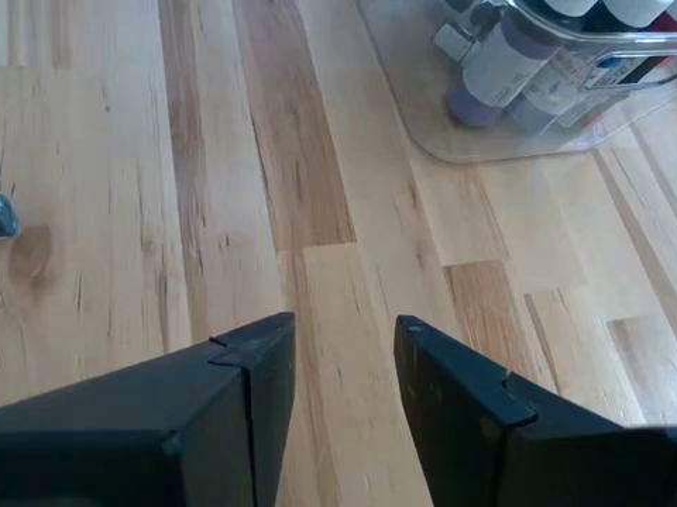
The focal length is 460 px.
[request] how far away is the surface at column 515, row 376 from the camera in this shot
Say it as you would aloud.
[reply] Eight centimetres
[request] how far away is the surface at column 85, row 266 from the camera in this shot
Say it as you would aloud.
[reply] Twenty centimetres
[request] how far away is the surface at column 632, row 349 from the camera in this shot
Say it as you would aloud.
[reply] Twenty-seven centimetres
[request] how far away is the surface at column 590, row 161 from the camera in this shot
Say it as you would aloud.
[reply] Thirty-two centimetres
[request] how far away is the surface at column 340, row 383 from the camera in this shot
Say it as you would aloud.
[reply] Twenty-one centimetres
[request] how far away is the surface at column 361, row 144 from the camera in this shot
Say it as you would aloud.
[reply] Twenty-seven centimetres
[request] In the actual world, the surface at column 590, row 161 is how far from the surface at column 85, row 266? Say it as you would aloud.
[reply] Thirty-one centimetres
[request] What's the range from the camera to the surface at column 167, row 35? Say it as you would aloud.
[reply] Twenty-six centimetres
